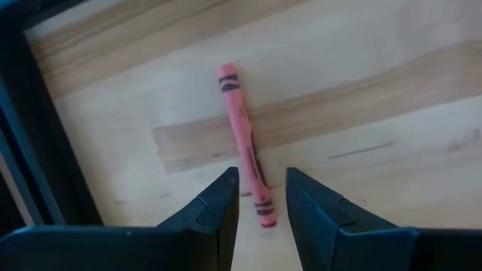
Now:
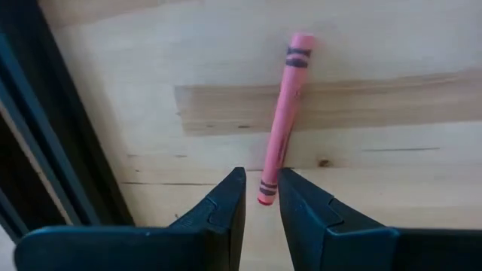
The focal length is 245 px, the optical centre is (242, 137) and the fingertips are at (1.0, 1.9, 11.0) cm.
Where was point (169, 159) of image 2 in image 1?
[155, 199]
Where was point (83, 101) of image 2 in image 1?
[76, 154]
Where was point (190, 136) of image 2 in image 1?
[172, 173]
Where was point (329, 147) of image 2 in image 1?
[297, 159]
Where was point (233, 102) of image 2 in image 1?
[202, 134]
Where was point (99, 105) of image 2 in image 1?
[90, 157]
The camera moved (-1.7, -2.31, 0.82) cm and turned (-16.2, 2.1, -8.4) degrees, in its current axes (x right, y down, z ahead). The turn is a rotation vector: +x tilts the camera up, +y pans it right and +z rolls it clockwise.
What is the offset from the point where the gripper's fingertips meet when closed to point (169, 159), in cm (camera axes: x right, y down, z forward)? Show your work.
In image 1: (155, 199)
Lens distortion: small
Corrected for the turn = (155, 199) rotated by (16.2, -2.1, 8.4) degrees = (144, 115)
Disparity in y = 115 - 159 = -44 px
Pixels from centre = 115 - 137 = -22 px
Depth = (focal length * move down - pixels from centre * move ahead) / disparity = (245 * (-2.31) - (-22) * 0.82) / (-44) = (-565.95 - (-18.04)) / (-44) = -547.91 / (-44) = 12.5 cm
Right of the camera = (x - centre x) * depth / focal length = (169 - 242) * 12.5 / 245 = -3.7 cm
Down from the camera = (y - centre y) * depth / focal length = (159 - 137) * 12.5 / 245 = 1.1 cm
From the fingertips = (right, down, depth) - fingertips = (-3.7, 1.1, 12.5) - (1.0, 1.9, 11.0) = (-4.7, -0.8, 1.5) cm
Is that point where the fingertips would close? no
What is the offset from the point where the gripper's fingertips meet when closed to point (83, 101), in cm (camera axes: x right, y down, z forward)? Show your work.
In image 1: (76, 154)
Lens distortion: small
Corrected for the turn = (76, 154) rotated by (16.2, -2.1, 8.4) degrees = (61, 57)
Disparity in y = 57 - 101 = -44 px
Pixels from centre = 57 - 137 = -80 px
Depth = (focal length * move down - pixels from centre * move ahead) / disparity = (245 * (-2.31) - (-80) * 0.82) / (-44) = (-565.95 - (-65.6)) / (-44) = -500.35 / (-44) = 11.4 cm
Right of the camera = (x - centre x) * depth / focal length = (83 - 242) * 11.4 / 245 = -7.4 cm
Down from the camera = (y - centre y) * depth / focal length = (101 - 137) * 11.4 / 245 = -1.7 cm
From the fingertips = (right, down, depth) - fingertips = (-7.4, -1.7, 11.4) - (1.0, 1.9, 11.0) = (-8.4, -3.6, 0.4) cm
Is that point where the fingertips would close? no
